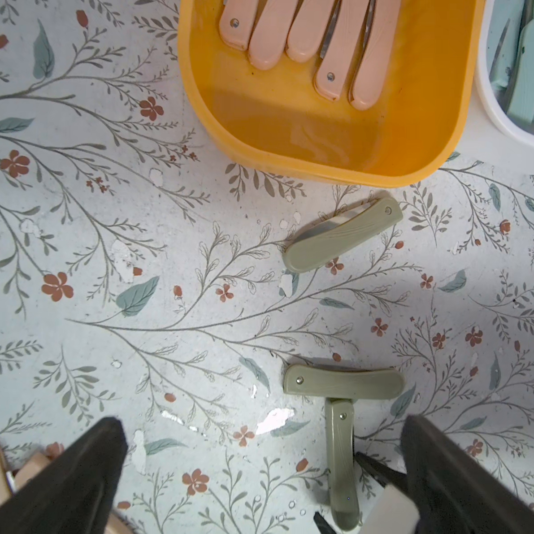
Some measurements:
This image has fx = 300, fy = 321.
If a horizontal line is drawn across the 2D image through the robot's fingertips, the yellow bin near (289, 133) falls above it.
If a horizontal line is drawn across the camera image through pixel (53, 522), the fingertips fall above it.
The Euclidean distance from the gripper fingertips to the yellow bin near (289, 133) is 18.8 centimeters.
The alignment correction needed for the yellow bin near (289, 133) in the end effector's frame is 1.4 centimeters right and 6.8 centimeters up.
